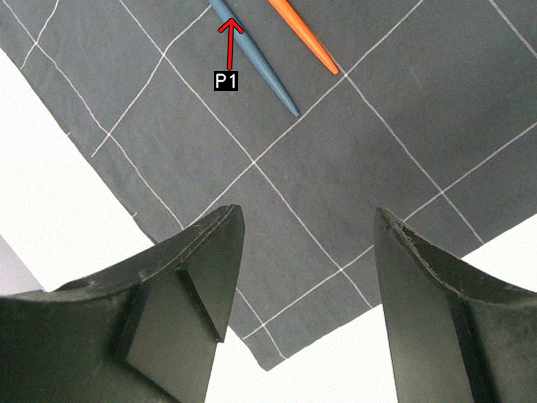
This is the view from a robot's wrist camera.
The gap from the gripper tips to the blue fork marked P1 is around sixteen centimetres.
